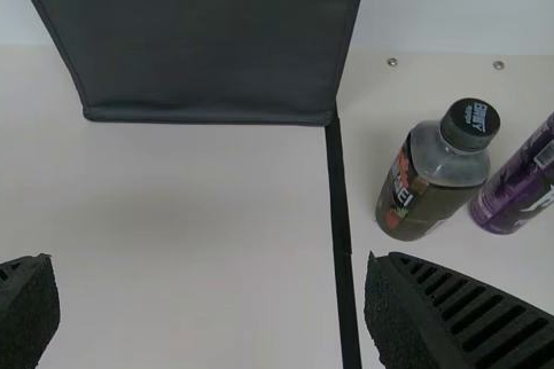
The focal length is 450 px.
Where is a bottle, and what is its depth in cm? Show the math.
Location: (441, 169)
Endpoints: (407, 137), (468, 198)
Span in pixels = √((468 − 407)² + (198 − 137)²) = 86 px
Real span ≈ 7.5 cm
Distance from the camera = focal length × real span ÷ span in pixels = 450 × 7.5 ÷ 86 = 39.2 cm
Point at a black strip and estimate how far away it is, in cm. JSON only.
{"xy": [336, 169], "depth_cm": 52.1}
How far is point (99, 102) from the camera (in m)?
0.53
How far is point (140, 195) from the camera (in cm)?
50.1
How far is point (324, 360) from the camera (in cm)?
42.8
